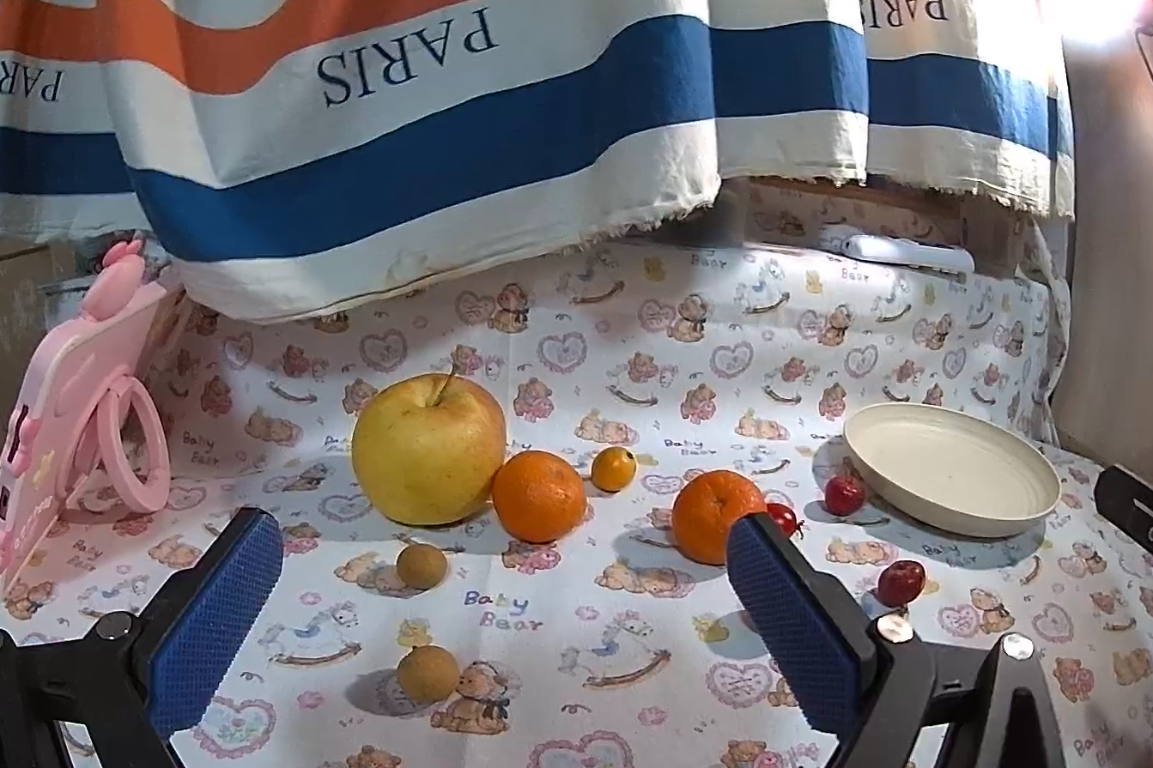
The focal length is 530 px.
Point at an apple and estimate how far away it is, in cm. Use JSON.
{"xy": [428, 444], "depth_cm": 25.9}
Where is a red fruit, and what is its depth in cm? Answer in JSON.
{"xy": [901, 583], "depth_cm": 18.2}
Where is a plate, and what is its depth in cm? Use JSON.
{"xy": [934, 470], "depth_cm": 29.1}
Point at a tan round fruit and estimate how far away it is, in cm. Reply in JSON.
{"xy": [428, 672], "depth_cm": 16.6}
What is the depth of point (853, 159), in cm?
27.5
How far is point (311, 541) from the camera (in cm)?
27.0
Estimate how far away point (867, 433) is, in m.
0.345
